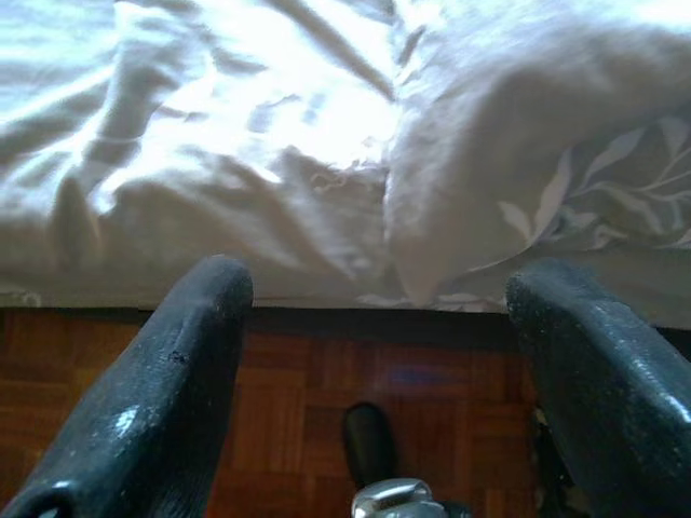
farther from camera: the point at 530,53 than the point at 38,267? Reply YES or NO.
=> NO
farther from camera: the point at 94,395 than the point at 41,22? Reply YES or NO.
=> NO
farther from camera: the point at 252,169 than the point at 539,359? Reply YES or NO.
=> YES
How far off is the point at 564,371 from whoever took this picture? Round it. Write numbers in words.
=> eight centimetres
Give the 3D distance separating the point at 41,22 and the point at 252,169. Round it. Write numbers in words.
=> eighteen centimetres
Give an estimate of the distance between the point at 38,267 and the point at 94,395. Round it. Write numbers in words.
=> twenty-eight centimetres
